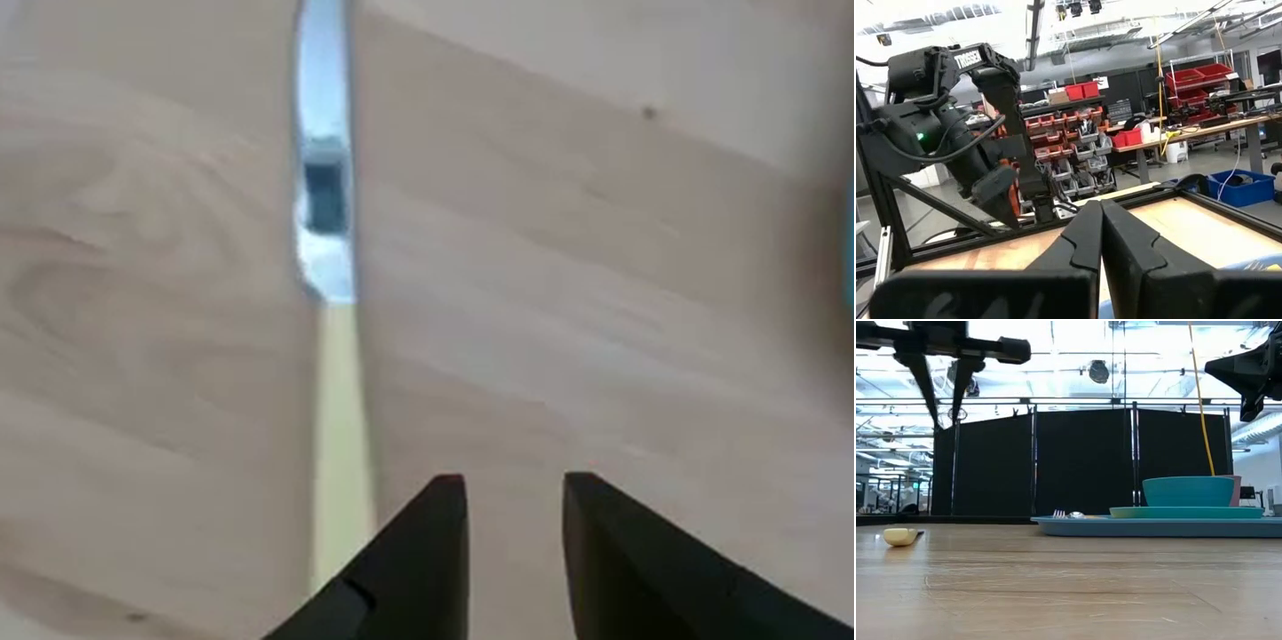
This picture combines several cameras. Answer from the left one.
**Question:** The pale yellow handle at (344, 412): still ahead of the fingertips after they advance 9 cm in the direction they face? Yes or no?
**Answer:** Yes

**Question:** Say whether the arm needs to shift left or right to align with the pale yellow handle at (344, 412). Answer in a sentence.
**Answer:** With the gripper as reference, the pale yellow handle at (344, 412) sits to the left.

